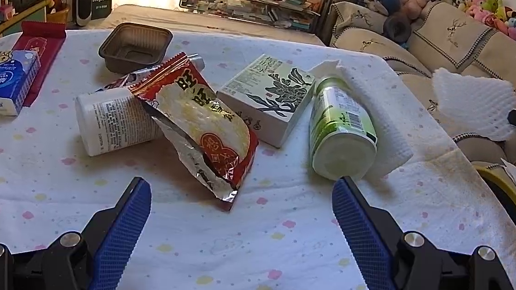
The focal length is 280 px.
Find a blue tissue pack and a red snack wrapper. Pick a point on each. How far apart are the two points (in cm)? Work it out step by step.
Blue tissue pack: pixel (1, 91), depth ≈ 19.4 cm
Red snack wrapper: pixel (213, 142), depth ≈ 20.4 cm
Gap in the image plane ≈ 20.7 cm
Depth gap = 20.4 - 19.4 = 1.0 cm
Straight-line distance = sqrt(gap in the image plane^2 + depth gap^2) = sqrt(20.7^2 + 1.0^2) = 20.7 cm
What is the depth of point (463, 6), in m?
1.610
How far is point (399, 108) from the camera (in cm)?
38.3
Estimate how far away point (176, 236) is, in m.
0.165
